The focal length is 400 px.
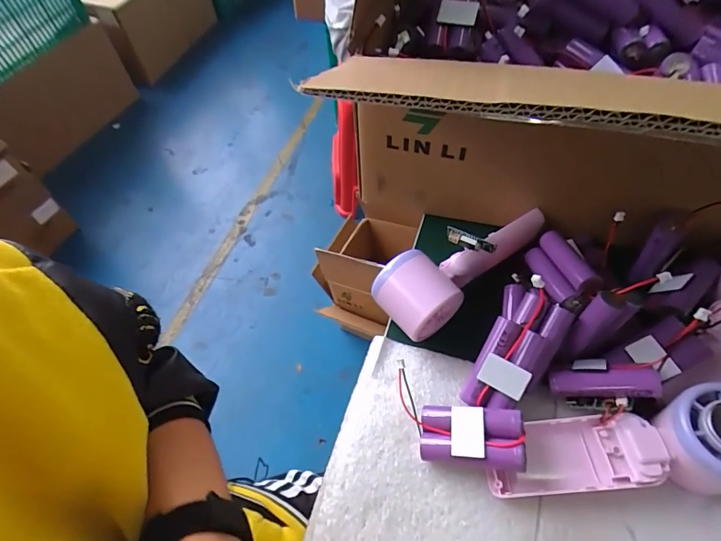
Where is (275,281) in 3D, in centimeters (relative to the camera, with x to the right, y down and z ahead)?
(-25.5, 3.3, 120.4)

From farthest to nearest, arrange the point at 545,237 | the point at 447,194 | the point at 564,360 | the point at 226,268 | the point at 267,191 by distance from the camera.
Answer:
the point at 267,191 → the point at 226,268 → the point at 447,194 → the point at 545,237 → the point at 564,360

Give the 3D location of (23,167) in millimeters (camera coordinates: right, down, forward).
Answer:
(-949, -291, 1123)

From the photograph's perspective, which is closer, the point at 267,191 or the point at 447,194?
the point at 447,194

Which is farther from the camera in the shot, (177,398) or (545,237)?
(545,237)

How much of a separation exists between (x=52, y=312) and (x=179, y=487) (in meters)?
0.143

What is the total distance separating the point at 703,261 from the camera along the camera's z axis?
0.332 meters

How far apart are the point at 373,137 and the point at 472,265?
13.7cm

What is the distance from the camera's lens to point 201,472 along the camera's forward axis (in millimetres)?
285

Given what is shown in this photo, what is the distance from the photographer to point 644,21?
1.073 feet

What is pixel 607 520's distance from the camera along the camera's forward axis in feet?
0.818

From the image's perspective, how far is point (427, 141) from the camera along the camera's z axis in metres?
0.332

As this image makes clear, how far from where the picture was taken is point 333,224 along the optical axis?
1413 millimetres

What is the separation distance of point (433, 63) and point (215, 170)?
1.344 m

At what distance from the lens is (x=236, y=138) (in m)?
1.459

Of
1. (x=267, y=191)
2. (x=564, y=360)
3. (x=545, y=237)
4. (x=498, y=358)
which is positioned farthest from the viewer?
(x=267, y=191)

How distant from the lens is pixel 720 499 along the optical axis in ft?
0.830

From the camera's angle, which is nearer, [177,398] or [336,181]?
[177,398]

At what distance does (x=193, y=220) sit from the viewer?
1.379m

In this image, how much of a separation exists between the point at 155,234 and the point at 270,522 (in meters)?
1.226

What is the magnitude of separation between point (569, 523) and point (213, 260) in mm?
1178

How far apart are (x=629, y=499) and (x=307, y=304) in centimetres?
98.4

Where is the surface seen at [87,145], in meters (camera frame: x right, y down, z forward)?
(-1.064, -0.486, 1.559)
